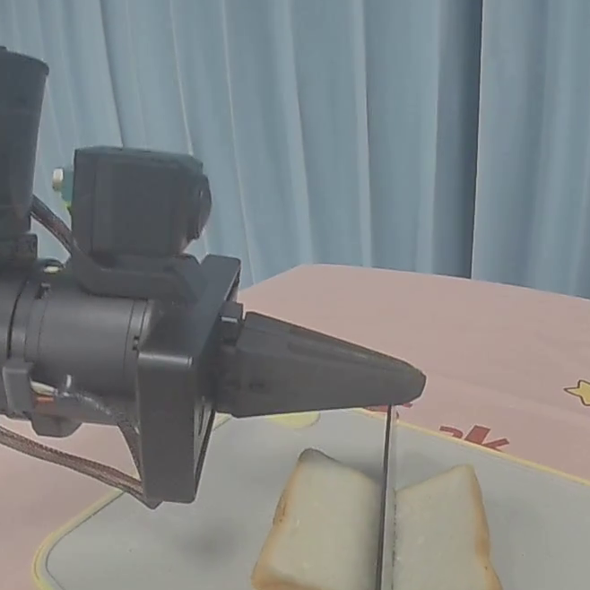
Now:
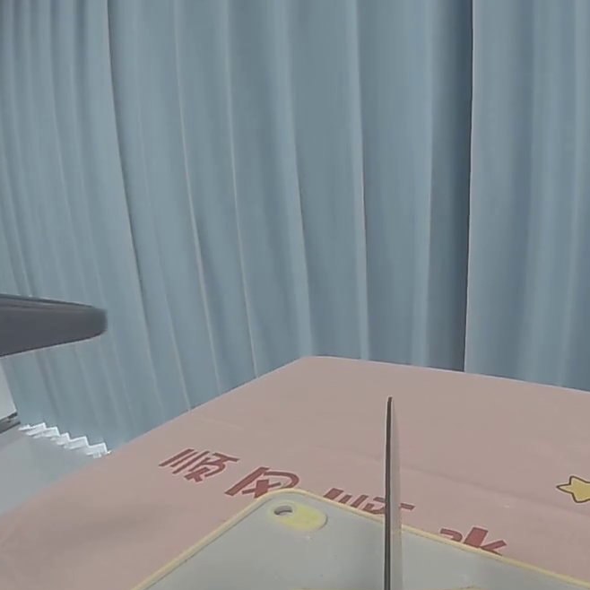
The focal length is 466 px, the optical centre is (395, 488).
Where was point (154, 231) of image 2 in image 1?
[147, 148]
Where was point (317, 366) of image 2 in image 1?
[317, 273]
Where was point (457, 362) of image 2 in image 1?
[464, 270]
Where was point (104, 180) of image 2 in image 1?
[93, 99]
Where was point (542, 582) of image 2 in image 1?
[546, 480]
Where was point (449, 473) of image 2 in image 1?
[451, 373]
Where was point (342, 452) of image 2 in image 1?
hidden
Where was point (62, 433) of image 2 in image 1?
hidden
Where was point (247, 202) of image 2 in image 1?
[243, 113]
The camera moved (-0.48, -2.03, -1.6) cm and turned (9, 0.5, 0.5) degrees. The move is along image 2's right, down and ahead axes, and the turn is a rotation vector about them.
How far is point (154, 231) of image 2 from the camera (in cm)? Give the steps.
Same point in image 1: (147, 148)
Lens distortion: too large to triangulate
Depth by eye ≈ 135.5 cm
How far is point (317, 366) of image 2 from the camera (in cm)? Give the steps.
Same point in image 1: (317, 273)
Lens distortion: too large to triangulate
Depth by eye ≈ 61.9 cm
